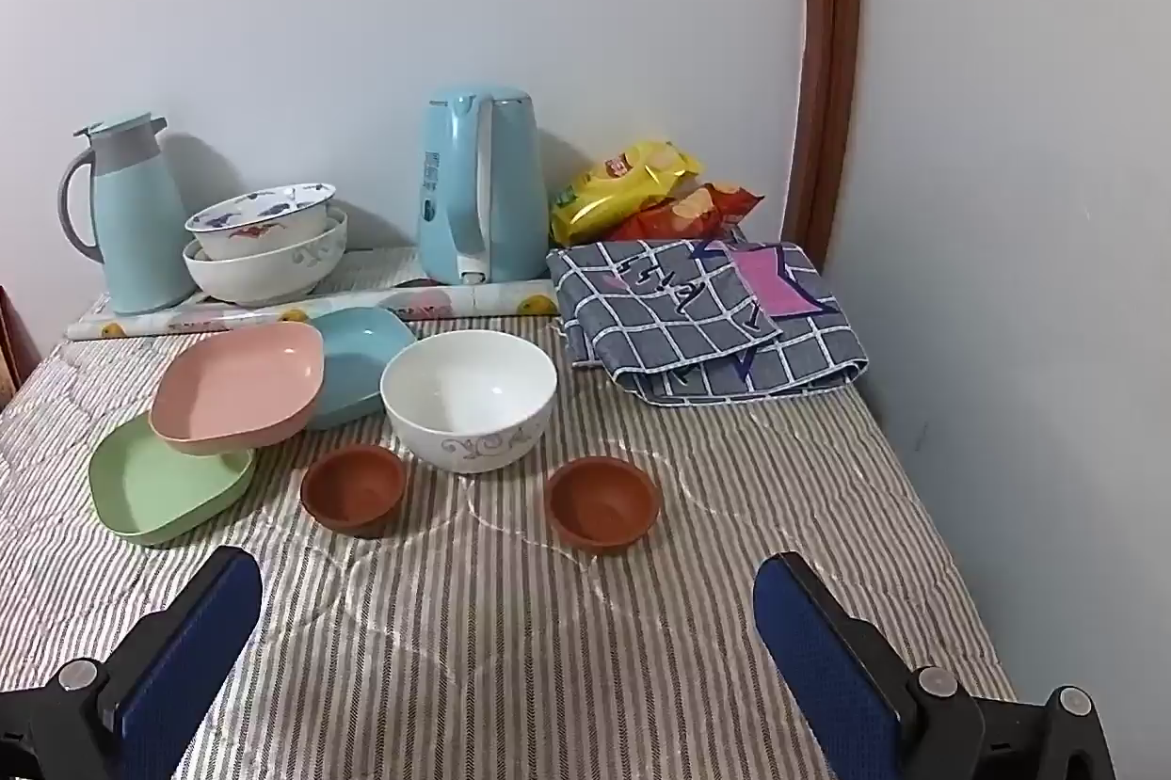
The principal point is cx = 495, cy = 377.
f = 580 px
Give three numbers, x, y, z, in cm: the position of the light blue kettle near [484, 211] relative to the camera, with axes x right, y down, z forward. (-2.4, -17.2, 54.7)
